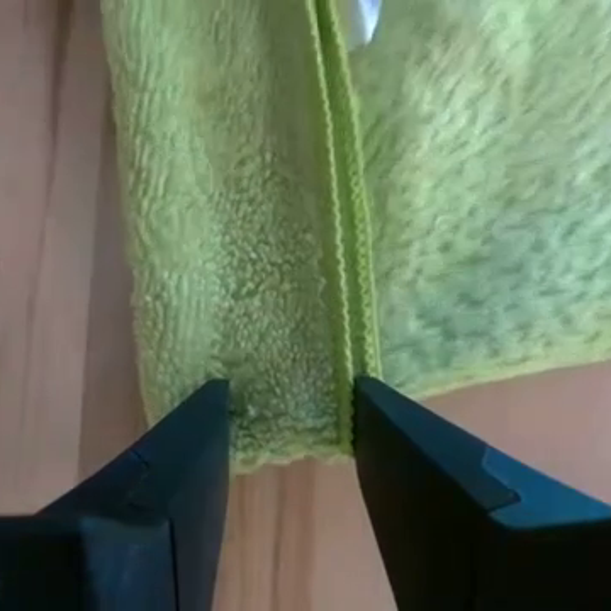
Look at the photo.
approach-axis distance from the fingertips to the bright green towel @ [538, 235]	1.9 cm
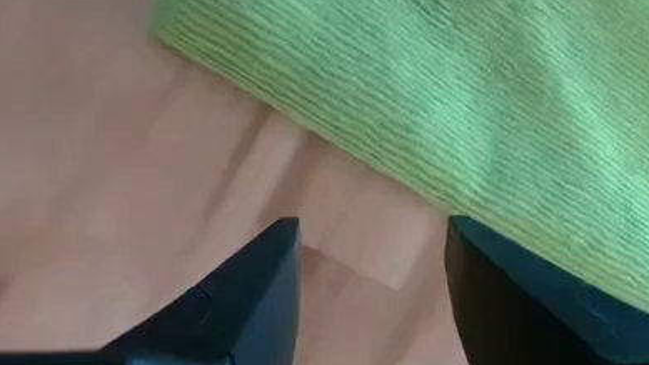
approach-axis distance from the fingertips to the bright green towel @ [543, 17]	6.0 cm
